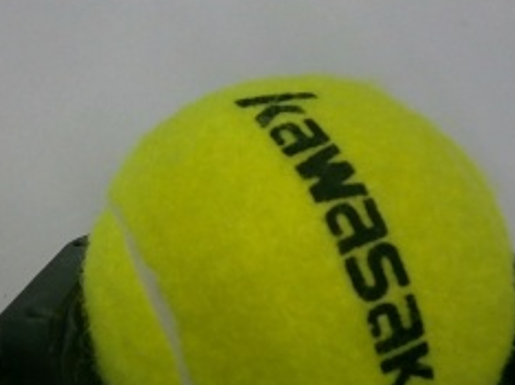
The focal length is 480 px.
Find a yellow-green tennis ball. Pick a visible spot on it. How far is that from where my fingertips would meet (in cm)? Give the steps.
Where the fingertips would meet: pixel (276, 260), depth ≈ 11.2 cm
Yellow-green tennis ball: pixel (300, 273), depth ≈ 5.3 cm
Ahead = object depth - fingertip depth = 5.3 - 11.2 = -5.9 cm
Right of the fingertips ≈ -0.2 cm
Down from the fingertips ≈ -0.2 cm
Total distance = sqrt(ahead^2 + right^2 + down^2) = sqrt((-5.9)^2 + (-0.2)^2 + (-0.2)^2) = 5.9 cm
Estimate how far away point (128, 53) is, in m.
0.17
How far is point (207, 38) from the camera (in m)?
0.17
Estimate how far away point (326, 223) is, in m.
0.05
